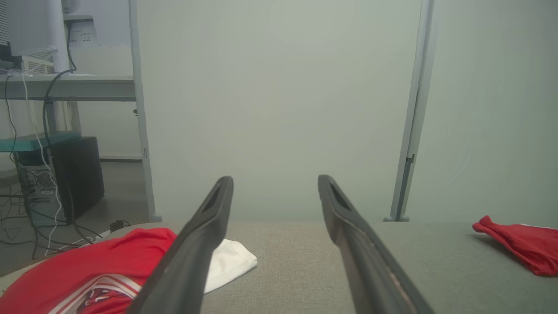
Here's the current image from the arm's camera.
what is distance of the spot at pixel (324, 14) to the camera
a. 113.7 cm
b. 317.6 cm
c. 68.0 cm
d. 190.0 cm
c

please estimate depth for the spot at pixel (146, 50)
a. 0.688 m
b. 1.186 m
a

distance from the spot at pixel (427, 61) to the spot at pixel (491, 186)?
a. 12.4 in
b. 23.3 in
b

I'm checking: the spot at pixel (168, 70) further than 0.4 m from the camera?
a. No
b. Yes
b

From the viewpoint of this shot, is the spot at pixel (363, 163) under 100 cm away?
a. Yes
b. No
a

